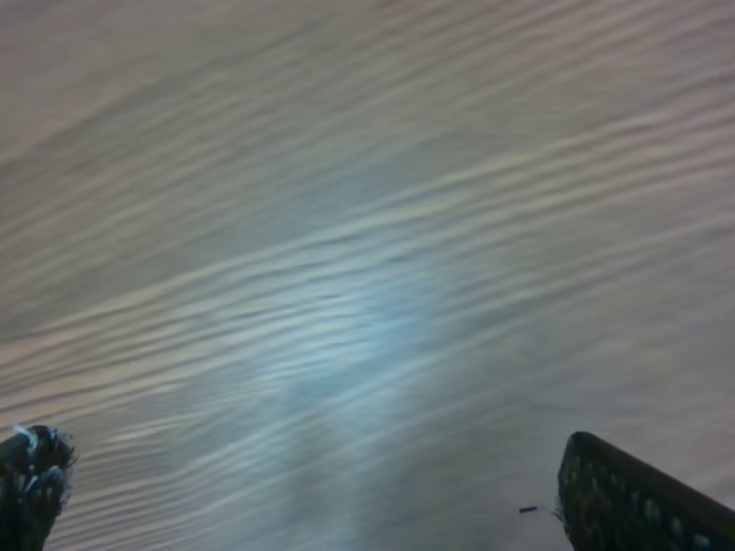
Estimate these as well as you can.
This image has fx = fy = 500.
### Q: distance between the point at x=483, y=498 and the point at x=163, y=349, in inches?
Roughly 6.5 inches

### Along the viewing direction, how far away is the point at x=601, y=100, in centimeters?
Roughly 26.5 centimeters

